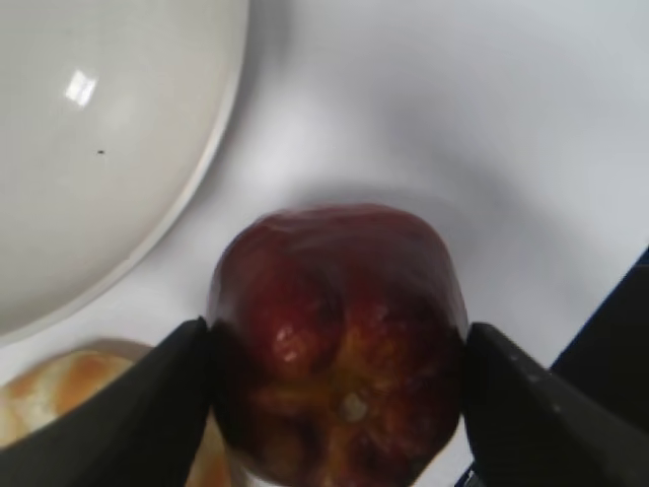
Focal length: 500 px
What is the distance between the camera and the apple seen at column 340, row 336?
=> 9.0 centimetres
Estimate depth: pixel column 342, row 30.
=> 15.2 centimetres
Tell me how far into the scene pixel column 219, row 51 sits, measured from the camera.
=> 14.2 centimetres
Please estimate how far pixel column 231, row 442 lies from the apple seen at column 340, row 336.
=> 3.3 centimetres
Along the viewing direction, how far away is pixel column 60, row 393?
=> 15.5 centimetres
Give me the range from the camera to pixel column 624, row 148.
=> 16.9 centimetres
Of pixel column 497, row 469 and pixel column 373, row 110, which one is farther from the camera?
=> pixel column 373, row 110
